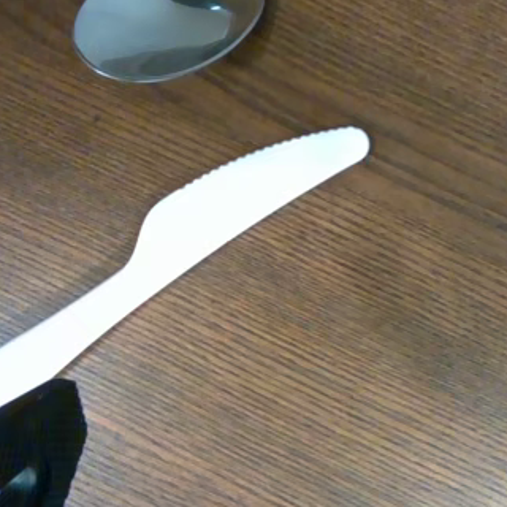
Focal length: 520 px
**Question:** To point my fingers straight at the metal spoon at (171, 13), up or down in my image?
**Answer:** Needs to go up.

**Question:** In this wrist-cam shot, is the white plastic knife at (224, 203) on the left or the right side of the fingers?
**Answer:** Looks like left.

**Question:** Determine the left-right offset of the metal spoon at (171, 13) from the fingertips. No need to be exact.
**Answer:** For the metal spoon at (171, 13): 0.05 meters to the left.

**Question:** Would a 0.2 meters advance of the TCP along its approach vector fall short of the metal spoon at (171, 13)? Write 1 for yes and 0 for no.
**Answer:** 0

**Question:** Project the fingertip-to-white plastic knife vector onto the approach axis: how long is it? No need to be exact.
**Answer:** I'd say 0.08 meters.

